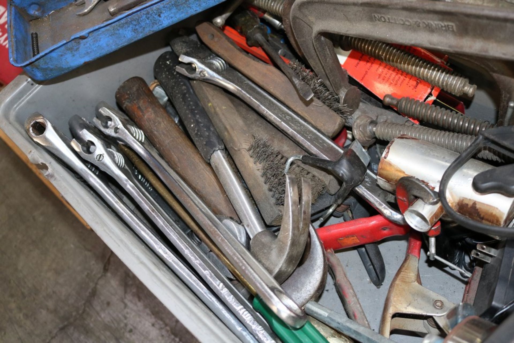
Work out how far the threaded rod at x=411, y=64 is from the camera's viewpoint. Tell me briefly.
It's about 93.2 centimeters away.
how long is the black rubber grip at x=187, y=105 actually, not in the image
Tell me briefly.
I'd put the black rubber grip at x=187, y=105 at 14.9 centimeters.
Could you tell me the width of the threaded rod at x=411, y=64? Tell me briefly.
I'd say 2.3 centimeters.
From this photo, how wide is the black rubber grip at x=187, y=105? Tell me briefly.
Close to 3.3 centimeters.
